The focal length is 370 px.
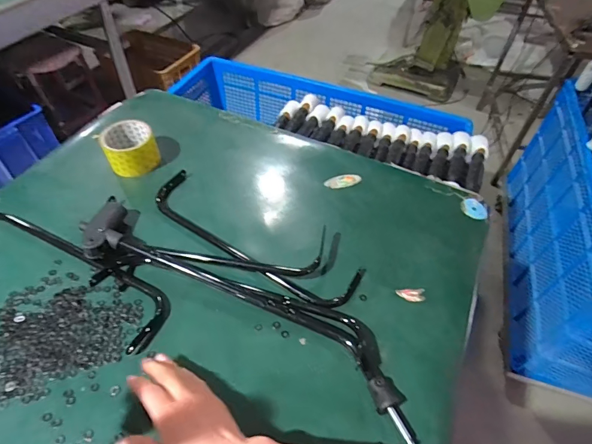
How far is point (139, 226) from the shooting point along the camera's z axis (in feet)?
1.938

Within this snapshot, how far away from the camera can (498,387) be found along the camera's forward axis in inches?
48.87

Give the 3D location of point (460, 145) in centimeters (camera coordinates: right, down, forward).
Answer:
(41.5, -19.3, 94.1)

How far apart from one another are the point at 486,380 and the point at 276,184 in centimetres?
104.7

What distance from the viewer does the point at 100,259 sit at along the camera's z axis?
54.5 cm

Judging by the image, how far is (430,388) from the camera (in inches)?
17.85

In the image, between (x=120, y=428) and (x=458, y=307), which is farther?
(x=458, y=307)

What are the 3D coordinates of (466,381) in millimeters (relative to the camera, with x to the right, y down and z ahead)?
(529, 494, 1157)

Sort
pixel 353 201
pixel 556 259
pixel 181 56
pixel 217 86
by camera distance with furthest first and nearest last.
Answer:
pixel 181 56 → pixel 217 86 → pixel 556 259 → pixel 353 201

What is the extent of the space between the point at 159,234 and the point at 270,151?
264mm

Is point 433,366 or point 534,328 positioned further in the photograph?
point 534,328

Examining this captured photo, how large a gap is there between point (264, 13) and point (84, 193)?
231.8cm

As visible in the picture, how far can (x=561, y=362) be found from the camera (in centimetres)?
110.8

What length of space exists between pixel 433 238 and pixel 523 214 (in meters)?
1.097

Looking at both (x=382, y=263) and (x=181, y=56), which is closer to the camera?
(x=382, y=263)

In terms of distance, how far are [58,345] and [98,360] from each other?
0.057 m

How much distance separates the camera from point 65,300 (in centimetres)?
50.6

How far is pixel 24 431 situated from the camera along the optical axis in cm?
40.8

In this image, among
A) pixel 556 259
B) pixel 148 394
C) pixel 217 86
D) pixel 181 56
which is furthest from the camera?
pixel 181 56

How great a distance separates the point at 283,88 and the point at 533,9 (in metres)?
1.243

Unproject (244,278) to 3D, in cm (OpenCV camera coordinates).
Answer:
(-7.4, 8.1, 53.8)

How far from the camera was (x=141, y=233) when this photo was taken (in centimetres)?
58.4

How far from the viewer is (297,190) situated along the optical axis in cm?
66.3
